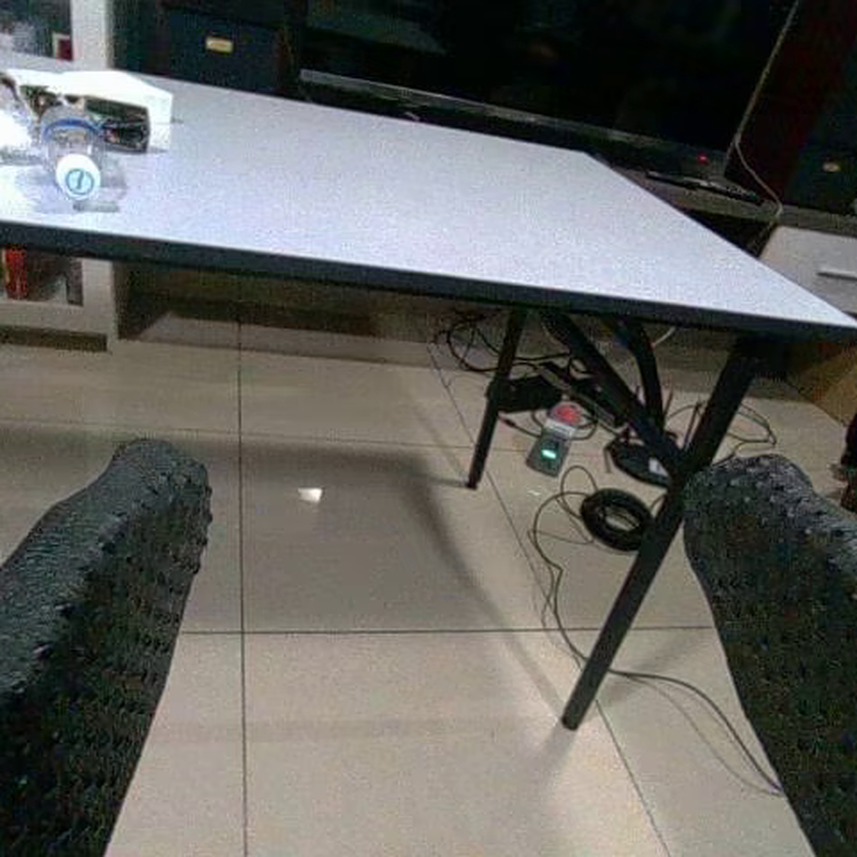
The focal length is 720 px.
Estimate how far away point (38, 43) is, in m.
1.377
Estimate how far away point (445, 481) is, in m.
1.490
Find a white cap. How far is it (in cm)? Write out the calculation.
Location: (79, 174)
Endpoints: (78, 154), (78, 200)
Size in pixels = 200 − 154 = 46 px
True size ≈ 3.4 cm
Distance = focal length × true size ÷ size in pixels = 720 × 3.4 ÷ 46 = 53.2 cm
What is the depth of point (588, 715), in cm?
107.3
